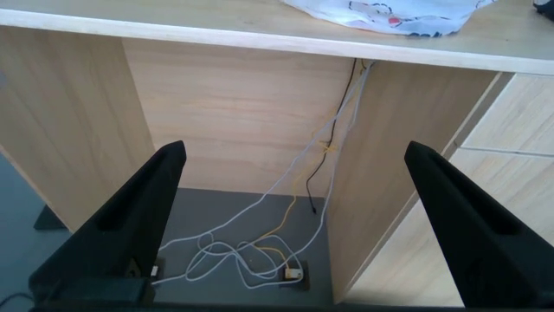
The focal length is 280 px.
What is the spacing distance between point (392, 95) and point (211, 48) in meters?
0.525

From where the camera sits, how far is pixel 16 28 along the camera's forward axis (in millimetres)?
515

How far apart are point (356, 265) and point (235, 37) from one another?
740 mm

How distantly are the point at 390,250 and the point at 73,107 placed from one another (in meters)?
0.819

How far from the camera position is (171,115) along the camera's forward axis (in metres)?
1.025

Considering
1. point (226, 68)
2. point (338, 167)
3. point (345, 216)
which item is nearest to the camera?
point (226, 68)

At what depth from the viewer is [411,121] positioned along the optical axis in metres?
0.597

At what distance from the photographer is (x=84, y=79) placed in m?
0.699

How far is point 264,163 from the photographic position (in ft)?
3.893

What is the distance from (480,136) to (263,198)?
0.951 metres

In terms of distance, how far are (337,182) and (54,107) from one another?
0.876 meters

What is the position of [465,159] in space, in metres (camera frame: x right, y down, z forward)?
(0.305, -0.007, 0.466)

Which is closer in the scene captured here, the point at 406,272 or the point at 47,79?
the point at 47,79

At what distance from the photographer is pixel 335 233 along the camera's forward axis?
1.093 metres

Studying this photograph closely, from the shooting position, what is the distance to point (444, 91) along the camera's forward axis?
1.629ft

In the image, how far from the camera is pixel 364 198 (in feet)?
2.700

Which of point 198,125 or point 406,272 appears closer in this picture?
point 406,272

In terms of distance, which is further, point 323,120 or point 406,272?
point 323,120

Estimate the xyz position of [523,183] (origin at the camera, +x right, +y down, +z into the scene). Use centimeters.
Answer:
(43.4, 3.5, 50.8)

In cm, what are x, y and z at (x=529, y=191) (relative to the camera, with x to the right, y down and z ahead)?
(45.9, 5.2, 52.5)

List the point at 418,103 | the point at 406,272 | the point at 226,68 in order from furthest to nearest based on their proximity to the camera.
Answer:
1. the point at 226,68
2. the point at 406,272
3. the point at 418,103

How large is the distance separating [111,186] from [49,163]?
0.248 metres

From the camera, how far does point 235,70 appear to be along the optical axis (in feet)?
2.944
